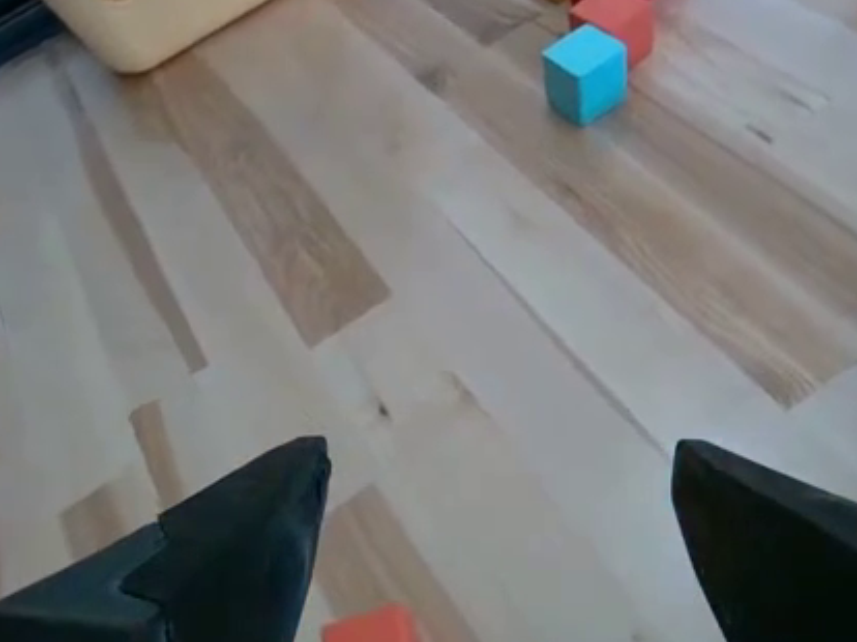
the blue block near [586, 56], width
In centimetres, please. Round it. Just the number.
4
